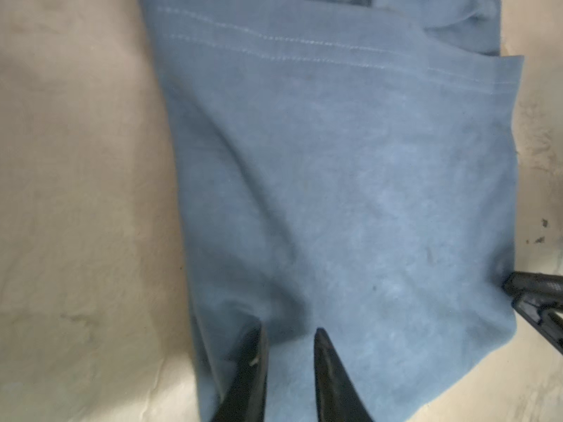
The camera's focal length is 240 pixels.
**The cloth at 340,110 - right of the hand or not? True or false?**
true

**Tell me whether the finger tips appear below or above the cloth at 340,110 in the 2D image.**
below

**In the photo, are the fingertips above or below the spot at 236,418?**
above

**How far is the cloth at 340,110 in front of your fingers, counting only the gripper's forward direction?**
40 mm

